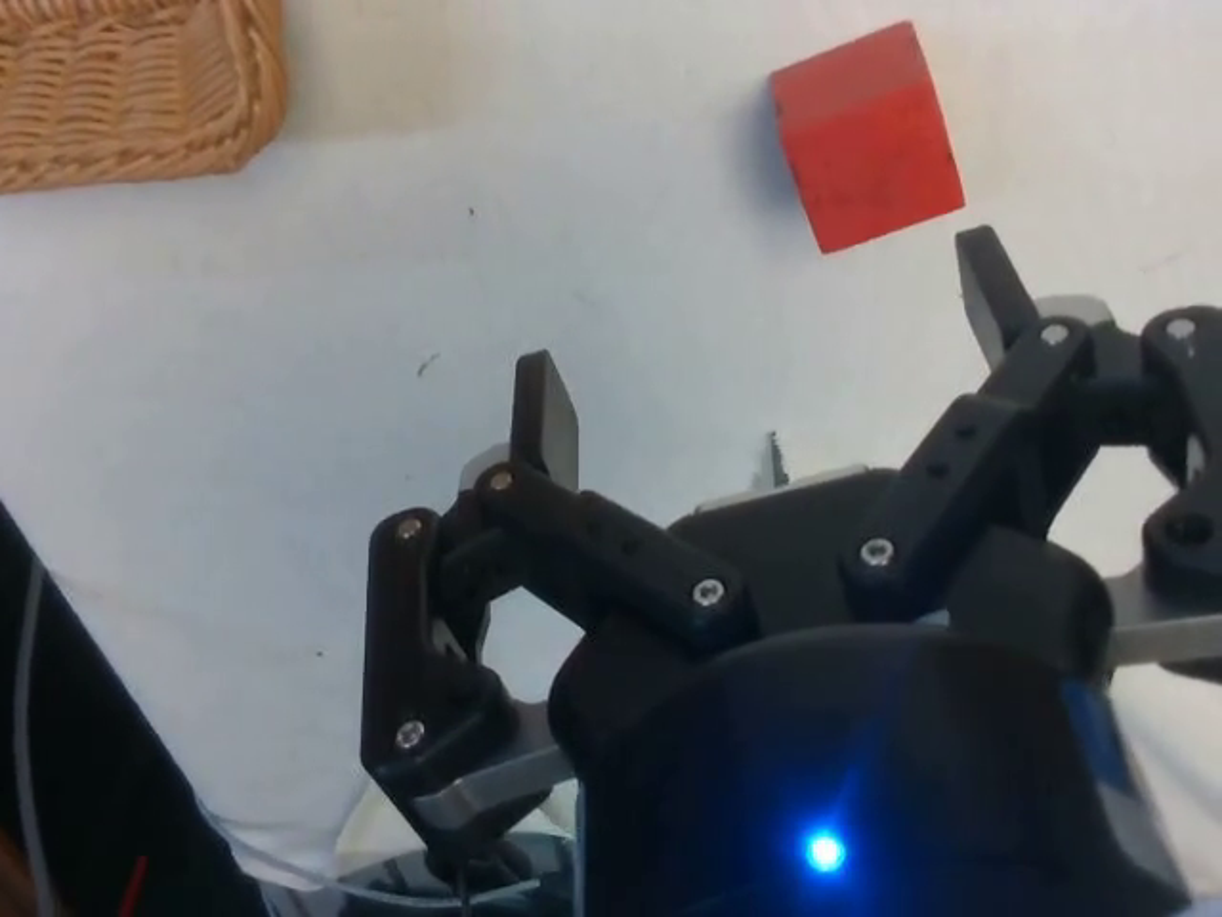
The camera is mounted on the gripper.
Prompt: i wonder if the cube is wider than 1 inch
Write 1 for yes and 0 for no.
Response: 1

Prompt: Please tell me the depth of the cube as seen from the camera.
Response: 14.6 inches

